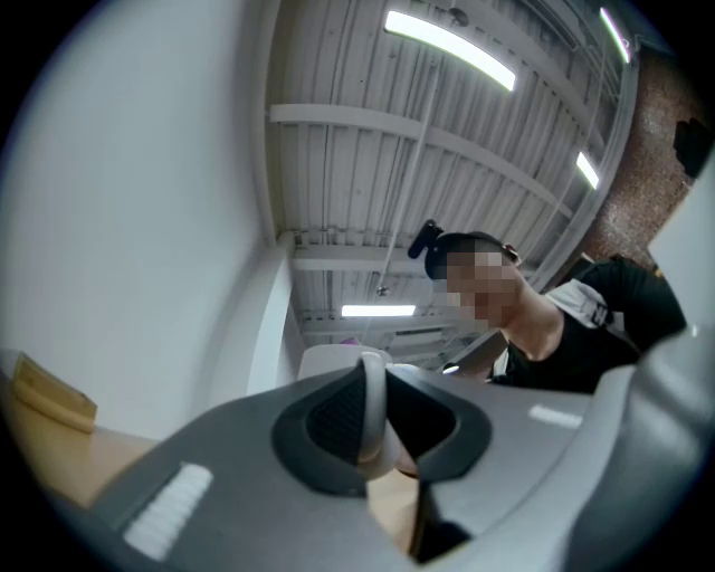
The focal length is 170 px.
1. The spot at (344, 298) closer than 210 centimetres to the lens? Reply YES or NO.
NO
2. What's the z-distance of the spot at (468, 353) from the camera (centimeters)? A rough figure will do. Spell it out.
Five hundred twelve centimetres
3. From this vantage point, how far off is the spot at (404, 158) (centimeters)? A rough figure will do. Spell it out.
One hundred fifty-five centimetres
4. For the spot at (413, 142) and the spot at (447, 189), whose distance to the camera is larger?
The spot at (447, 189)
5. Quick one: depth of the spot at (428, 325) (centimeters)? A rough figure will do. Spell it out.
Three hundred eighty-six centimetres
6. Report the depth value at the spot at (301, 311). Give it in centimeters. A rough figure will do. Spell it out.
Three hundred seventeen centimetres
7. Estimate how far the spot at (301, 311) lies from the spot at (344, 298) in the physical scene. Give it in centimeters. A rough figure will do. Spell it out.
Ninety-three centimetres
